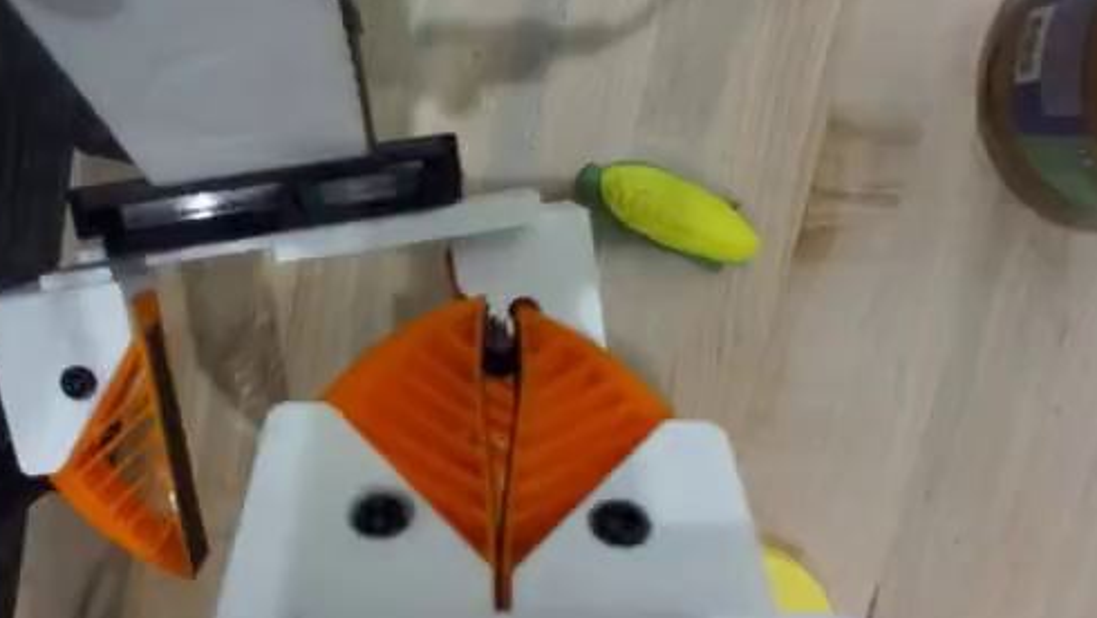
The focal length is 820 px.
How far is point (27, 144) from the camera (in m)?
1.240
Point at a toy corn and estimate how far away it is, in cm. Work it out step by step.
Pixel: (674, 211)
Edges: (580, 171), (758, 249)
Apparent size = sqrt((758 - 580)^2 + (249 - 171)^2) = 194 px
Real size ≈ 9.4 cm
Distance from the camera = focal length * real size / apparent size = 820 * 9.4 / 194 = 39.7 cm
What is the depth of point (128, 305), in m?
0.237
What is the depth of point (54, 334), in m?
0.233
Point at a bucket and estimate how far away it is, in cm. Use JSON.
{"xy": [1095, 83], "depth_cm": 32.5}
